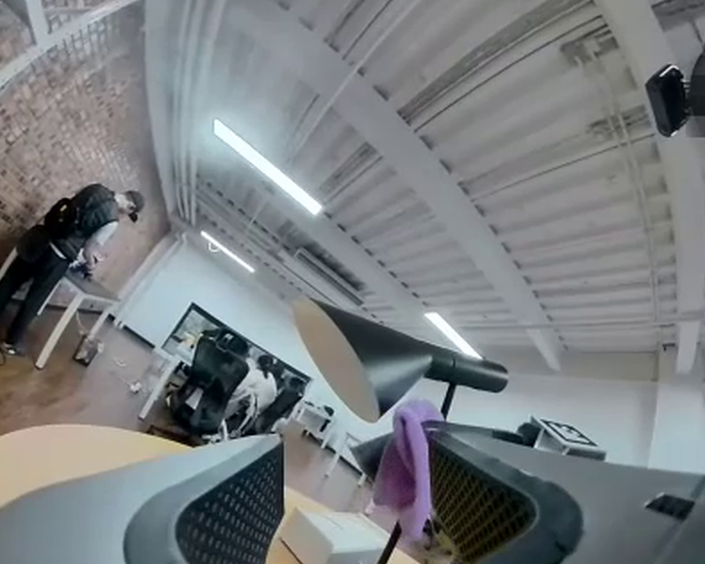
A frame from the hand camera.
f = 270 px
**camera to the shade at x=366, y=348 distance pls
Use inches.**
8.8 inches

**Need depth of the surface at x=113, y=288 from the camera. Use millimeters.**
3909 millimeters

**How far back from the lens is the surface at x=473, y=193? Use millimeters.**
2101 millimeters

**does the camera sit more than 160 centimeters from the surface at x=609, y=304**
yes

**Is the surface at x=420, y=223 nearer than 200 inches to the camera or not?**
yes

